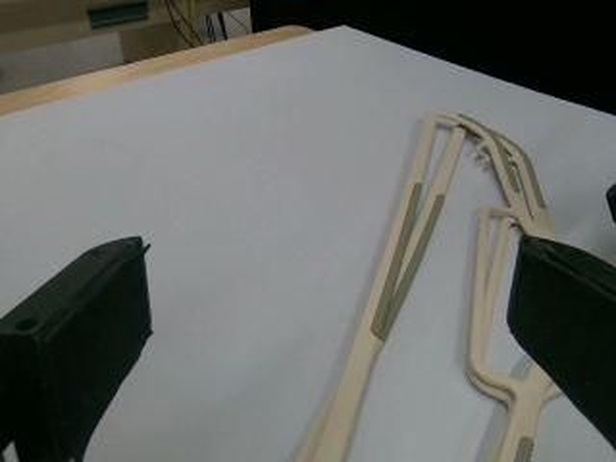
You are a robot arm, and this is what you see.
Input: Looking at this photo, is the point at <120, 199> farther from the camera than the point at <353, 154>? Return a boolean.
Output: False
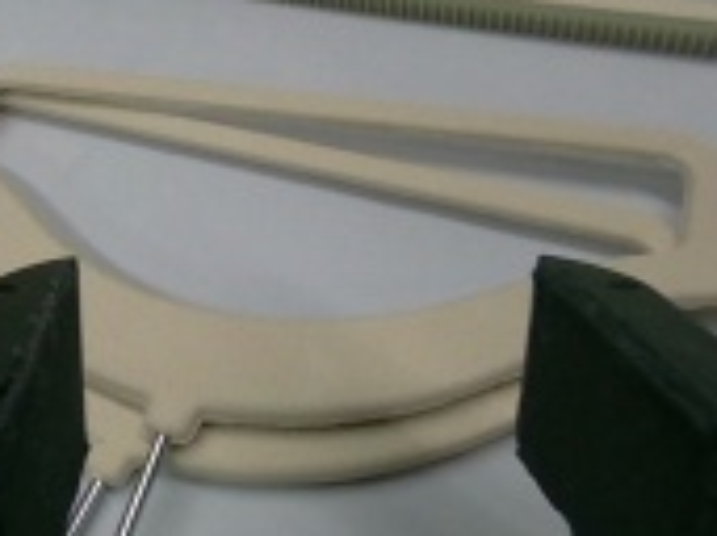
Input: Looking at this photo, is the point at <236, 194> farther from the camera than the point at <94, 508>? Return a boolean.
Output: True
